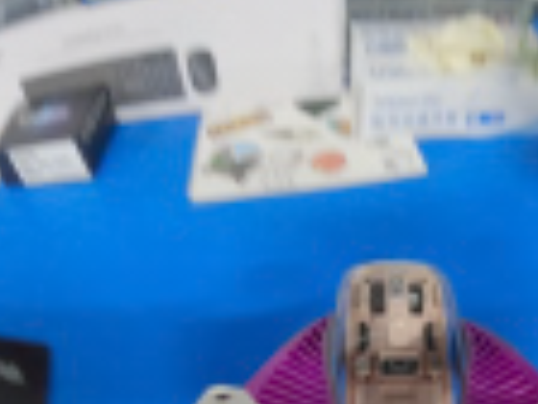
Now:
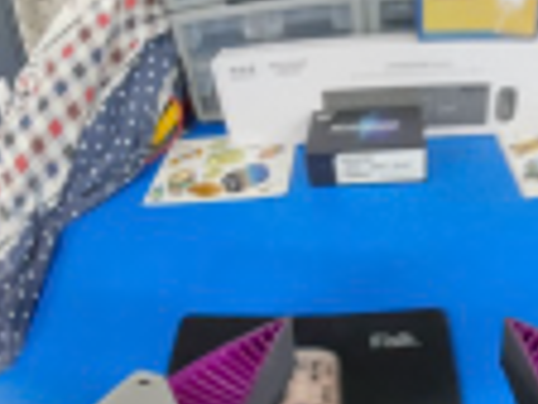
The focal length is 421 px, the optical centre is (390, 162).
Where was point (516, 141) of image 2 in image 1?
[222, 119]
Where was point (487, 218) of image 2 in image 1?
[130, 230]
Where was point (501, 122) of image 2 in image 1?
[203, 94]
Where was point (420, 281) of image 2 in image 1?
[39, 306]
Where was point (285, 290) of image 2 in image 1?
out of view
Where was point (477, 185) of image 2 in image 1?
[142, 182]
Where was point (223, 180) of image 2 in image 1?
out of view
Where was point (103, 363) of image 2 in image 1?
out of view
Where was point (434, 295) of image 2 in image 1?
[45, 327]
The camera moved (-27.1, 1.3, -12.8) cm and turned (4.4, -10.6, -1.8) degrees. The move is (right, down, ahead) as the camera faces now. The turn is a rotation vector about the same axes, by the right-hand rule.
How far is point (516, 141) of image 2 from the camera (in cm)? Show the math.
In image 1: (222, 119)
Lens distortion: too large to triangulate
Depth by eye ≈ 57.1 cm
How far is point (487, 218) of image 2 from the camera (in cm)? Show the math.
In image 1: (130, 230)
Lens distortion: too large to triangulate
Depth by eye ≈ 46.0 cm
